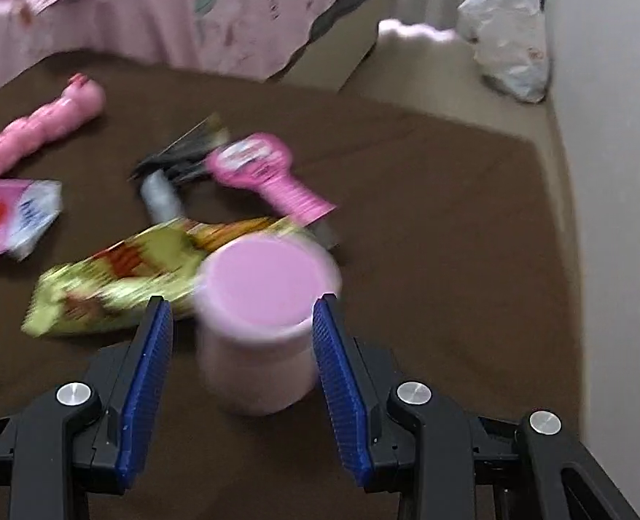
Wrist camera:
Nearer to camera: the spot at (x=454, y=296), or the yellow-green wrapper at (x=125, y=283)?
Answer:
yellow-green wrapper at (x=125, y=283)
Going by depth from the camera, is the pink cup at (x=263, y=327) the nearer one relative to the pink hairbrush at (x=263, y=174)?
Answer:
Yes.
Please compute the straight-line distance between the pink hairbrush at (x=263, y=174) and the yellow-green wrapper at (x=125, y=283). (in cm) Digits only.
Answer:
11.7
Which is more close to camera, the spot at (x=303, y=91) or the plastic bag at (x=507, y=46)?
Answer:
spot at (x=303, y=91)
